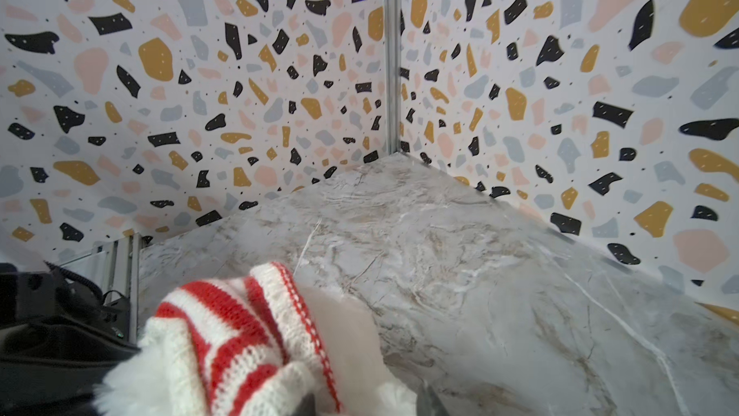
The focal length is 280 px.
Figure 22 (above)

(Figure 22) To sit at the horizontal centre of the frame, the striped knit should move right.
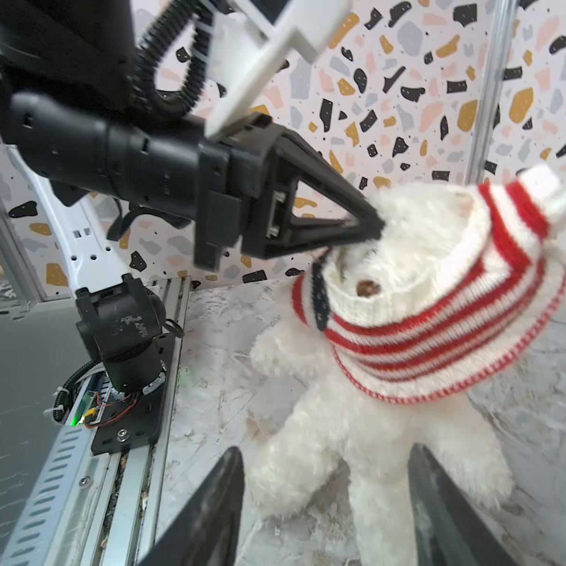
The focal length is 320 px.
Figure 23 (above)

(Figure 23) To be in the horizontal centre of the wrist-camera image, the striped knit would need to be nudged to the left.
